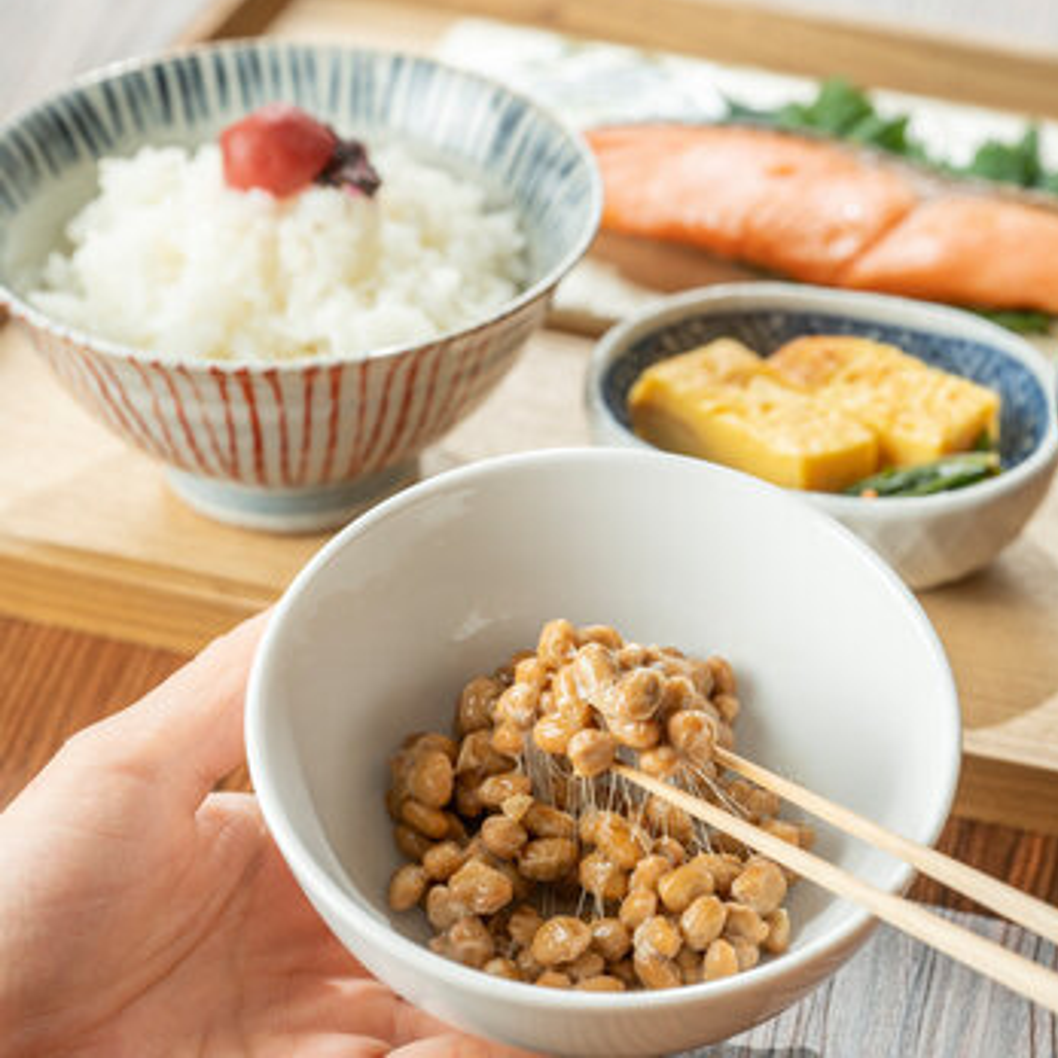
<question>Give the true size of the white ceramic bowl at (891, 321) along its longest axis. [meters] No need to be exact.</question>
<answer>Estimated 0.09 m.</answer>
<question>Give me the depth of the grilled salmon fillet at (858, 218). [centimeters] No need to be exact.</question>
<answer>Approximately 69 cm.</answer>
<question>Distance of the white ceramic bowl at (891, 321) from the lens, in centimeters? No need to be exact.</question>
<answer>The camera is 64 cm from the white ceramic bowl at (891, 321).</answer>
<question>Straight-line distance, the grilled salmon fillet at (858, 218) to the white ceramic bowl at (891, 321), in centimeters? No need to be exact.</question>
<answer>approx 6 cm</answer>
